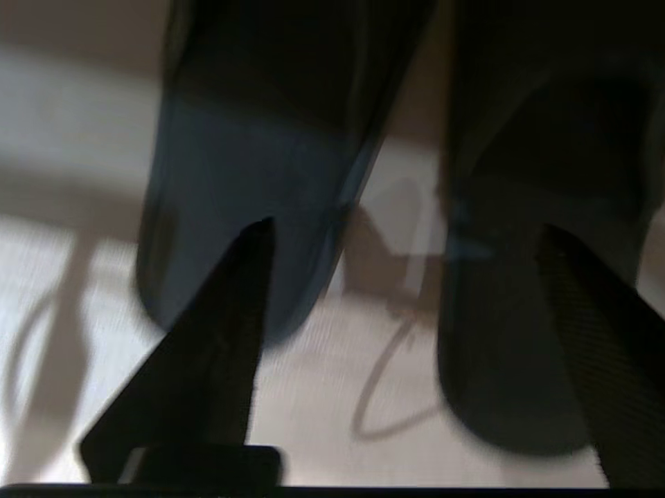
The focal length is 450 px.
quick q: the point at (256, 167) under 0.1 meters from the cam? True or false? False.
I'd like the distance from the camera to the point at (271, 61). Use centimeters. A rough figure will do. 18 centimeters.
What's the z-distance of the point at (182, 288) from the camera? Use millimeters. 182 millimeters.
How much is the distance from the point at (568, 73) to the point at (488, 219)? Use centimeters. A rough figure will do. 7 centimeters.
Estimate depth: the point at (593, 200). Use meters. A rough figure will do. 0.18 meters.
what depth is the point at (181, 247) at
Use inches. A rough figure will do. 7 inches.
